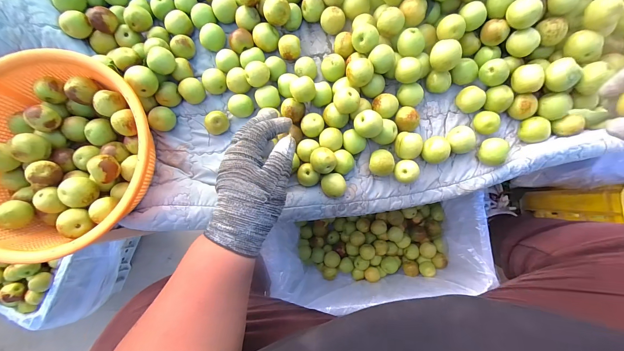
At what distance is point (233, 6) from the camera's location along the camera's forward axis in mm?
425

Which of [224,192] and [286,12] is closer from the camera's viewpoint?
[224,192]

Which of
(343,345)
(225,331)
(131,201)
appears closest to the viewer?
(343,345)

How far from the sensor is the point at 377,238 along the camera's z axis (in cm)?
66.7

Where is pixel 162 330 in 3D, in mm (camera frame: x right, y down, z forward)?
(-129, 134, 238)

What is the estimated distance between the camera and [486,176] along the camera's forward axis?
40.0cm

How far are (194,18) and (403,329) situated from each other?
1.581 ft

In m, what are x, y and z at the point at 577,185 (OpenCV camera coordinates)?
(0.551, 0.021, 0.574)

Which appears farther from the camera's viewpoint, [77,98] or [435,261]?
[435,261]

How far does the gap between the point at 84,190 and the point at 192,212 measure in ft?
0.435

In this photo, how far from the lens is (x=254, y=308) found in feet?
1.284

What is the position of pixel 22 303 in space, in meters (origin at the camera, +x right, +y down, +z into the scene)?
(-0.624, 0.277, 0.598)

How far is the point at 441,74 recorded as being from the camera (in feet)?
1.297

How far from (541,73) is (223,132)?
0.445 m

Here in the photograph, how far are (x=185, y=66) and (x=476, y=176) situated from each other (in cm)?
46.2

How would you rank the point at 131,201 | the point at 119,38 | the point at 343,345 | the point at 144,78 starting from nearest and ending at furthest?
the point at 343,345 → the point at 131,201 → the point at 144,78 → the point at 119,38

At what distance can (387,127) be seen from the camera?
38.8 centimetres

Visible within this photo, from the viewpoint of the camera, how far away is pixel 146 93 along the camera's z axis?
391 millimetres

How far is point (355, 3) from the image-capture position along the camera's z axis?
0.403 meters

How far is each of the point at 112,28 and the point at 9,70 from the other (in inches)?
5.38

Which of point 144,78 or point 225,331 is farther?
point 144,78

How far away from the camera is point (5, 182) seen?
1.283ft

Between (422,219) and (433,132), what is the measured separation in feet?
1.040
